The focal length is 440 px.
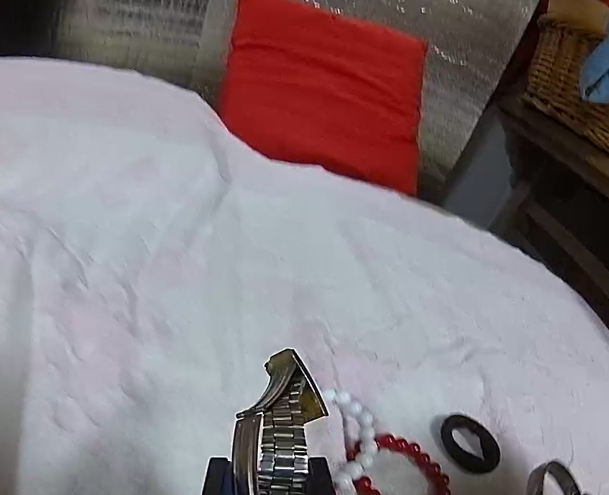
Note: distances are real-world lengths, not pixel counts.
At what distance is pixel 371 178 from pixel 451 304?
410mm

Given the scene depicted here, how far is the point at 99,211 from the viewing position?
366 mm

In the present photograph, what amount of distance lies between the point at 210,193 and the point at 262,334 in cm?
20.1

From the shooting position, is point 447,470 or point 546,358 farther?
point 546,358

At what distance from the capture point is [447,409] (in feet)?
0.927

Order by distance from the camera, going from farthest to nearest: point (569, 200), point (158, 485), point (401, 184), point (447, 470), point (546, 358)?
point (569, 200)
point (401, 184)
point (546, 358)
point (447, 470)
point (158, 485)

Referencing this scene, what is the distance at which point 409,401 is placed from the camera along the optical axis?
276mm

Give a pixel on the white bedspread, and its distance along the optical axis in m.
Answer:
(117, 265), 0.301 m

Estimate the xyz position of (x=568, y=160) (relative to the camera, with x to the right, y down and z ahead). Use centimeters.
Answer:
(54.3, -21.2, 79.6)

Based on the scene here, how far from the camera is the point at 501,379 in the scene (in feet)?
1.120

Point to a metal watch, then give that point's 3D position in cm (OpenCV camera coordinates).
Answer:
[274, 476], at (-0.7, 5.6, 9.8)

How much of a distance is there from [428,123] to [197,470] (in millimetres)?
982

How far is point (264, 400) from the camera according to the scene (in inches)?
5.06

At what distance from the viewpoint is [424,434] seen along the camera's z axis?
25.7 centimetres

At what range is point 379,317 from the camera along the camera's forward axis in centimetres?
35.1

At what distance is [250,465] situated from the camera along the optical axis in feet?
0.328

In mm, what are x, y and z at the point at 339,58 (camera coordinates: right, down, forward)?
(72, -369, 802)

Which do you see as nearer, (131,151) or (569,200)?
(131,151)

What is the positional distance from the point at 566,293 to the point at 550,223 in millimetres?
479
